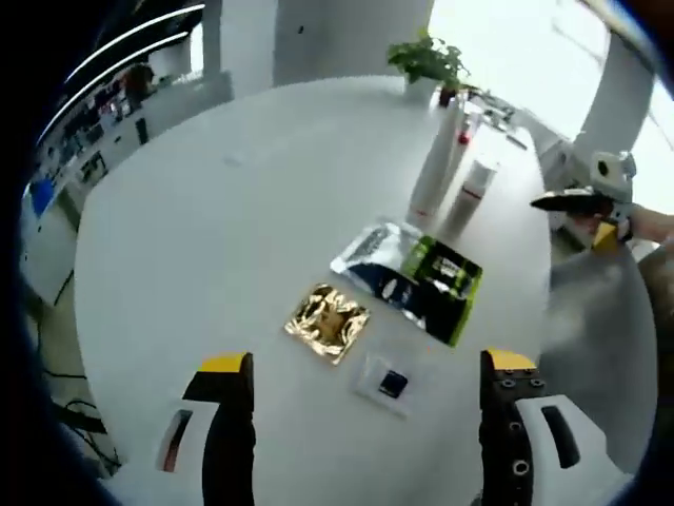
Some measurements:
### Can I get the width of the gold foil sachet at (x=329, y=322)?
Close to 2.5 inches.

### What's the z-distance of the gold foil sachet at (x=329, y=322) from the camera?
It's about 8.1 inches away.

